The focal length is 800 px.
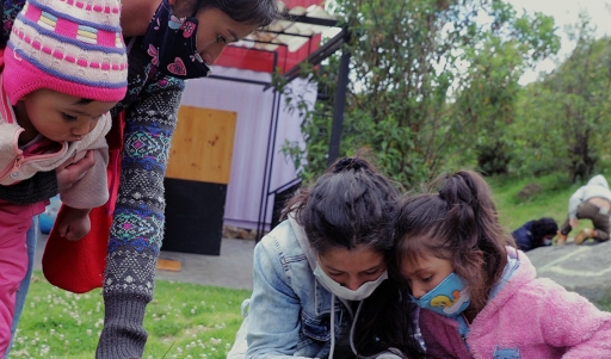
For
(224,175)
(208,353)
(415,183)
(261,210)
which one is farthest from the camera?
(261,210)

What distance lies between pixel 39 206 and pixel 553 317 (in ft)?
5.78

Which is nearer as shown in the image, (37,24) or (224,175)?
(37,24)

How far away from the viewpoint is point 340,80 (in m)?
7.50

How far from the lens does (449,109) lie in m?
7.54

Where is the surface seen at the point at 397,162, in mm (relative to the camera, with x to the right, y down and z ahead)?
(832, -150, 7322)

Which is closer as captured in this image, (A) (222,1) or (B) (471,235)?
(A) (222,1)

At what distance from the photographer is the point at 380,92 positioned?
765cm

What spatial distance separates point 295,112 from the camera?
12008 mm

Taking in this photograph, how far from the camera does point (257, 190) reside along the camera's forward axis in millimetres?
12634

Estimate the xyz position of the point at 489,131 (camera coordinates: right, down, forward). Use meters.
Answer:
(1.79, -0.46, 7.95)

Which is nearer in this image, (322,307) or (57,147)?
(57,147)

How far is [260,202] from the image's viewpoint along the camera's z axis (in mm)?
12343

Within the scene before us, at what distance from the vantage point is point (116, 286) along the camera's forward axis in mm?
2188

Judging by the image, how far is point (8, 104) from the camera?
6.17 feet

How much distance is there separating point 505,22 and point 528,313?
6.70m

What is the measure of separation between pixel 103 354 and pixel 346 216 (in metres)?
0.85

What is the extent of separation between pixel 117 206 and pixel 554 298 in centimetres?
156

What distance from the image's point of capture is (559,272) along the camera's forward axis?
674cm

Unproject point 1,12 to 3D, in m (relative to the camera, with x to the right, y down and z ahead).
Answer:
(-0.74, -0.41, 1.93)

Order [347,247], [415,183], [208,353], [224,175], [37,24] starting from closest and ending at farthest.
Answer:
[37,24] < [347,247] < [208,353] < [415,183] < [224,175]

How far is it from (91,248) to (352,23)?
18.0ft

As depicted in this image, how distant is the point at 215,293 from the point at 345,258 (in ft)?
15.6
